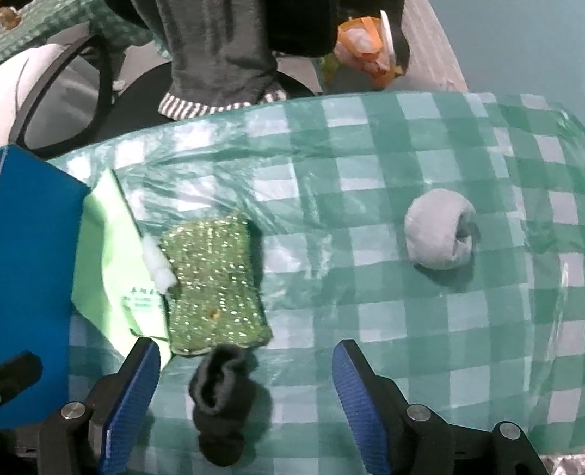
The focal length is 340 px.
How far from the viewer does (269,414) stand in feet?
0.75

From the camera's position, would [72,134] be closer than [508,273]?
No

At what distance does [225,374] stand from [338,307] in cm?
9.5

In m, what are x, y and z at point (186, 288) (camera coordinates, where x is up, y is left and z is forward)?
(-0.039, 0.082, 0.249)

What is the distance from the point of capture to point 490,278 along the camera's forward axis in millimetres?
234

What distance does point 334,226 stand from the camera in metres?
0.26

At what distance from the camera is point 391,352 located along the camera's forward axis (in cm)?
23.2

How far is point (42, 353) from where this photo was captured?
225mm

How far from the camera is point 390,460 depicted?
0.06 metres

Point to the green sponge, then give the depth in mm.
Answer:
(212, 286), 244 mm

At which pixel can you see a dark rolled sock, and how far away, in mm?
[220,404], 191 mm

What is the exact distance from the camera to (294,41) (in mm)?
463

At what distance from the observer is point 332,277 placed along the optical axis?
0.25 metres

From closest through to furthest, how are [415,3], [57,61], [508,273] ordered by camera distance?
1. [508,273]
2. [57,61]
3. [415,3]

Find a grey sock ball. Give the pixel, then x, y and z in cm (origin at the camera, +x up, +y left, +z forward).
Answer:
(438,230), at (0.6, -9.6, 20.6)

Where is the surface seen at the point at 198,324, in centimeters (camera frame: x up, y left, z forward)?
(-6.6, 7.0, 24.2)

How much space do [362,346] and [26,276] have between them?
28.0 centimetres

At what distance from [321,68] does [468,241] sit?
69.6cm

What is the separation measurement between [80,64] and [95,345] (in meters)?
1.22

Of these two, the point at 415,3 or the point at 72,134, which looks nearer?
the point at 415,3
